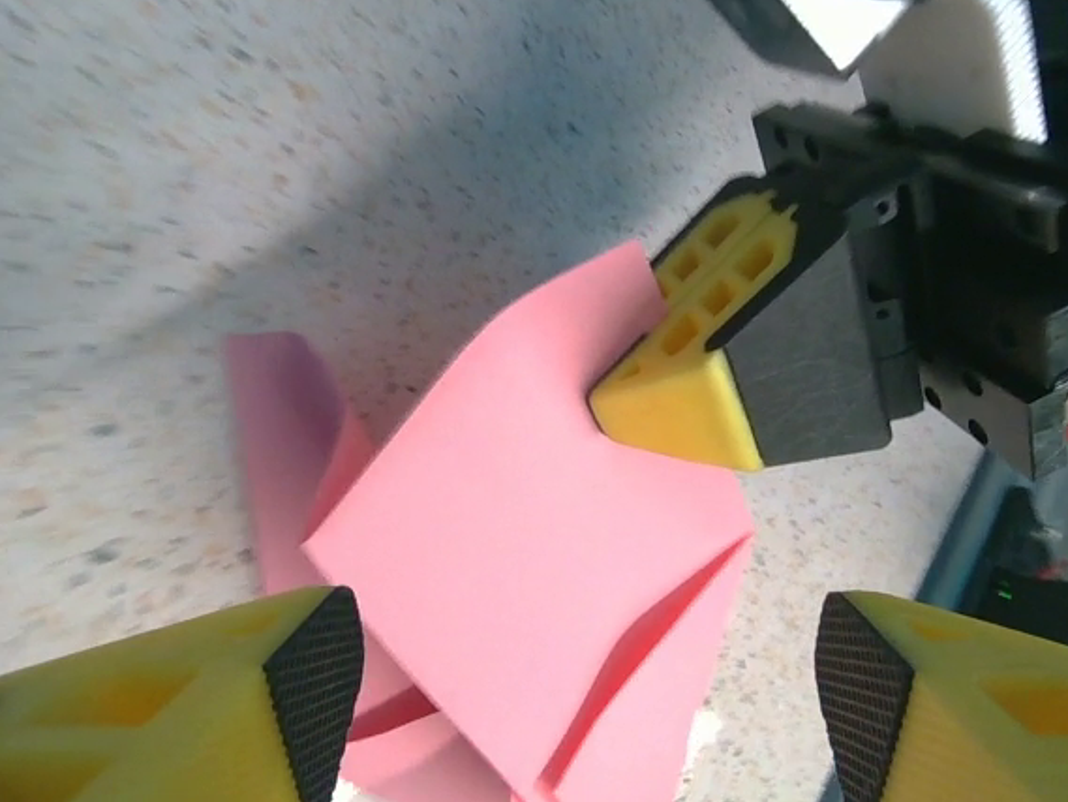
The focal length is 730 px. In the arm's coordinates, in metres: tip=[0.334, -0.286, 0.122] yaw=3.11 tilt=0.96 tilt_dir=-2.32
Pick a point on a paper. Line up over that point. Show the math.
Paper: at (543, 570)
Where the gripper would land: (354, 581)
Offset right in the picture ≈ 0.050 m
Offset up in the picture ≈ 0.000 m
Picture right, in the arm's axes = (cos(yaw), sin(yaw)) = (cos(3.11), sin(3.11)) = (-1.000, 0.032)
Picture up, in the arm's axes = (-sin(yaw), cos(yaw)) = (-0.032, -1.000)
Move = offset right · picture right + offset up · picture up = 0.050 · (-1.000, 0.032) + 0.000 · (-0.032, -1.000) = (-0.050, 0.002) m
Goal = tip + move = (0.334, -0.286) + (-0.050, 0.002) = (0.284, -0.284) m
Distance to move = √((-0.050)² + 0.002²) = 0.050 m
Lined up before moving (within 0.02 m)? 0.050 ≥ 0.02, so no
